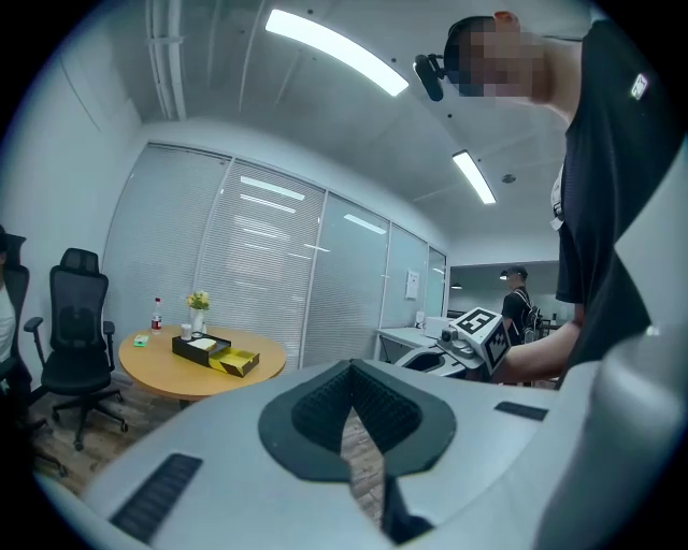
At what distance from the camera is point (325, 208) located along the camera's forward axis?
1856 mm

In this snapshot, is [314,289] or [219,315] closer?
[219,315]

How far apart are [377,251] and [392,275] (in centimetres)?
45.5

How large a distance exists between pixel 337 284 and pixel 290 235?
76.1 centimetres

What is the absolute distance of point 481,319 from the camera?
20.6 centimetres

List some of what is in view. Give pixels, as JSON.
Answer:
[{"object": "container", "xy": [215, 355]}]

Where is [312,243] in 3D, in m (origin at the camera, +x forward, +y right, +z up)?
(1.767, -0.368, 0.367)

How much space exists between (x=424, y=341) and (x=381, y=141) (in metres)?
2.867

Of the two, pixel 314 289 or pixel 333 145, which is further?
pixel 333 145

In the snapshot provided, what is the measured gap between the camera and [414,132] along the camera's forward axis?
176.6 cm

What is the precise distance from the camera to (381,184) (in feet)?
7.850

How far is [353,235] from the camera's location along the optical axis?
2056mm

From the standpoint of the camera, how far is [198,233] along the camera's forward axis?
1.167 m

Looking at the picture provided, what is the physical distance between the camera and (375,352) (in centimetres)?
214.0

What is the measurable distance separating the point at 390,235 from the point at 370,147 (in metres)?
1.450

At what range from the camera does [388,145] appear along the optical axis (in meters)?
2.075

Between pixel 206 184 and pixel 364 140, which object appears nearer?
pixel 206 184

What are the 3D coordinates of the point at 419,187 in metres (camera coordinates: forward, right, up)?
(2.774, 1.454, 1.737)
